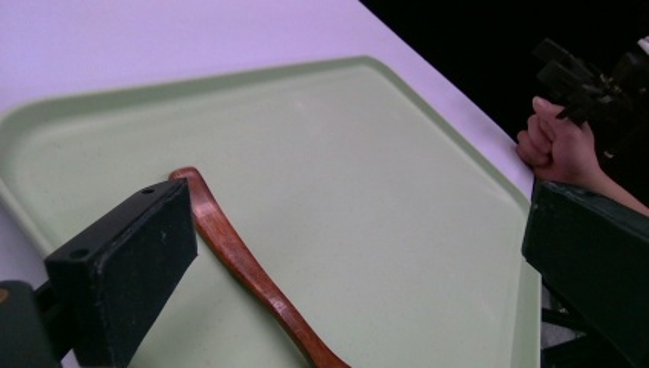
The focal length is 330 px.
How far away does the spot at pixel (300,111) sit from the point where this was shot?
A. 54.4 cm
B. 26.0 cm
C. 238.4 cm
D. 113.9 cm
B
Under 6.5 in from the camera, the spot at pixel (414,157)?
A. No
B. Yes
A
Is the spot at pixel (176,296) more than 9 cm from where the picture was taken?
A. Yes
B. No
A
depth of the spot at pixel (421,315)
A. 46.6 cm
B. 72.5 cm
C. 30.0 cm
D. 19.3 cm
D
